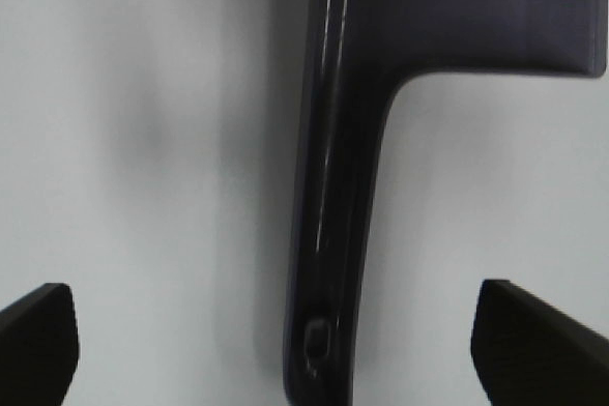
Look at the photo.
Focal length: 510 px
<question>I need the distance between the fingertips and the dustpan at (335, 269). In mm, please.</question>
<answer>105 mm.</answer>
